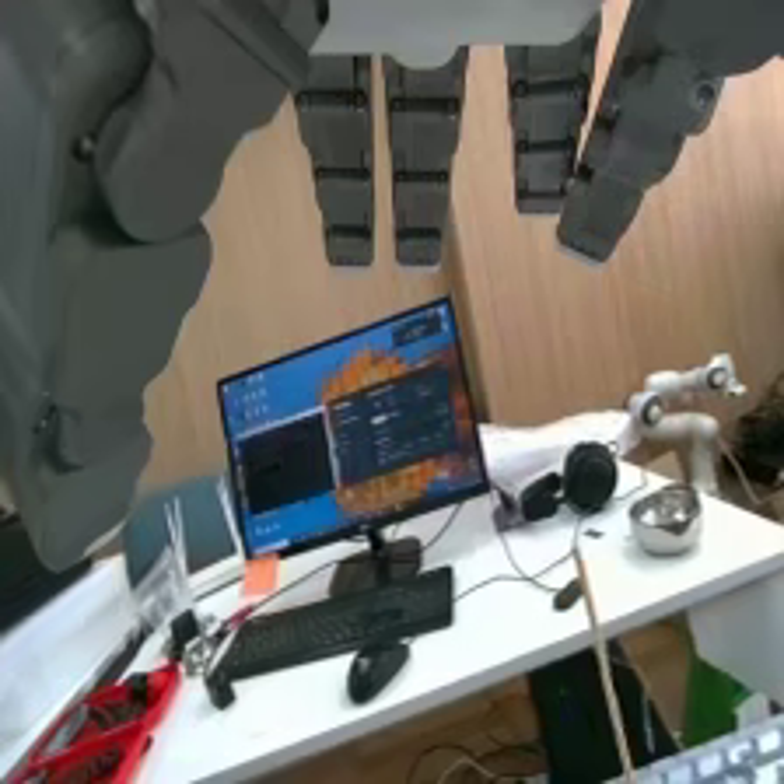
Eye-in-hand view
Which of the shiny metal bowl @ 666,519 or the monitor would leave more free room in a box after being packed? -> the shiny metal bowl
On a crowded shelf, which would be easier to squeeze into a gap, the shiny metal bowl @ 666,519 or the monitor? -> the shiny metal bowl
